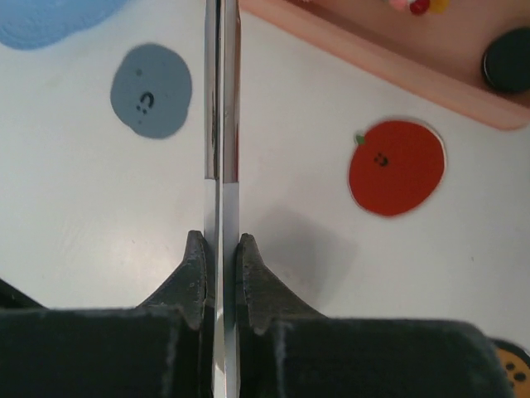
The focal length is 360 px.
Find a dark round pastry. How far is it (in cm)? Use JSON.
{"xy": [519, 58], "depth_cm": 26.5}
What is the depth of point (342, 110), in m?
0.318
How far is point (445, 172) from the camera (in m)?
0.308
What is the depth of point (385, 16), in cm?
28.7
